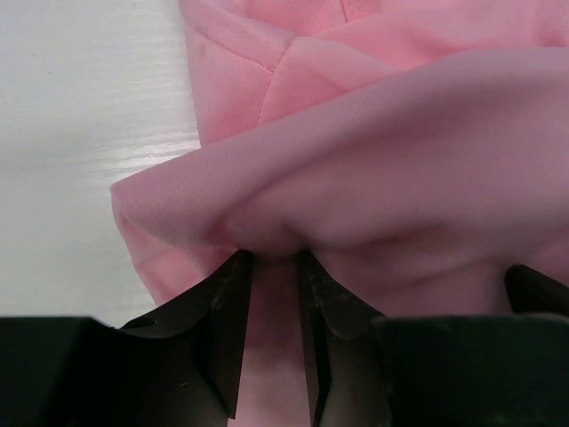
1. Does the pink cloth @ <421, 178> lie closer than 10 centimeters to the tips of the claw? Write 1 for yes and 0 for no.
1
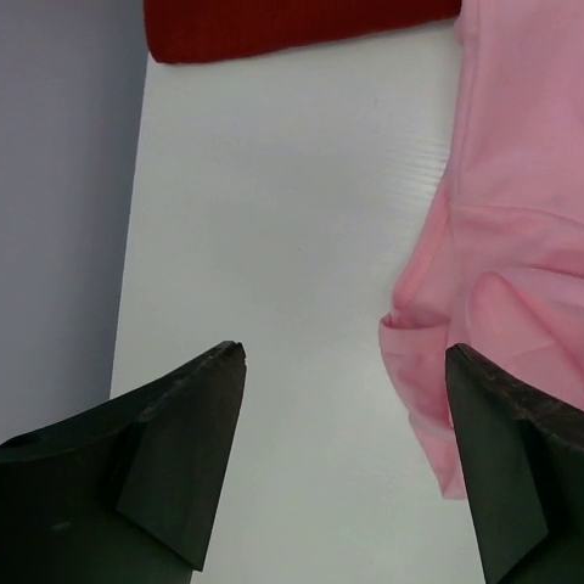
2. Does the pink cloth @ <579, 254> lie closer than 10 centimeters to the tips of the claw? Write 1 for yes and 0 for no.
0
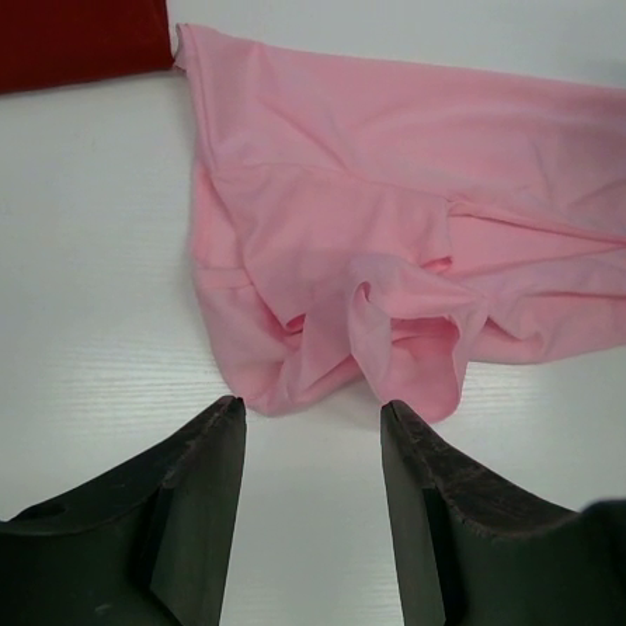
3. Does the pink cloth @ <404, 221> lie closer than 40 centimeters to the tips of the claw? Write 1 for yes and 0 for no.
1
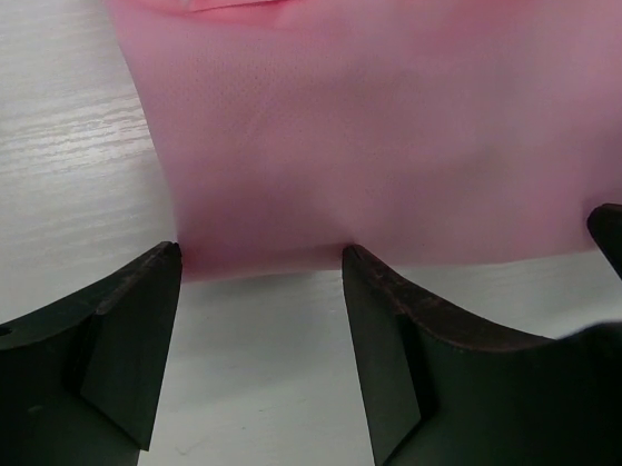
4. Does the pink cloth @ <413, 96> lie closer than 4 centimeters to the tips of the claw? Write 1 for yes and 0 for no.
0
